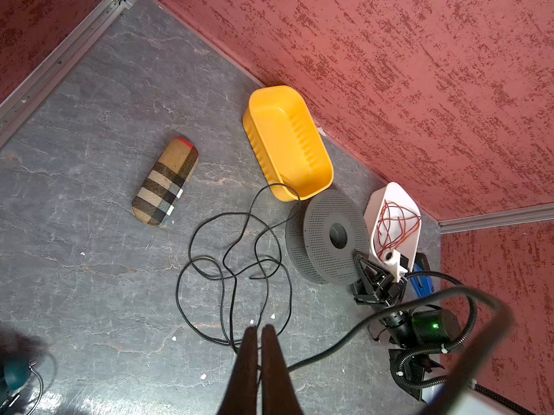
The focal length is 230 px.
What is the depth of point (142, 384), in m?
0.35
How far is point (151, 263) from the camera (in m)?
0.40
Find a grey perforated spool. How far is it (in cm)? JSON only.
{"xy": [331, 212], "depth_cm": 52.5}
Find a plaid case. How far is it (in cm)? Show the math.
Position in the image: (170, 175)
Opposite edges: (143, 222), (188, 142)
Apparent span = sqrt((188 - 143)^2 + (222 - 142)^2) = 92 px
Real span: about 15.6 cm
Distance from the camera = focal length * real span / apparent span = 230 * 15.6 / 92 = 39.0 cm
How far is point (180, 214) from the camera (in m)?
0.43
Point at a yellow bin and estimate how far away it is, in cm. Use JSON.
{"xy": [278, 124], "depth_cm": 59.0}
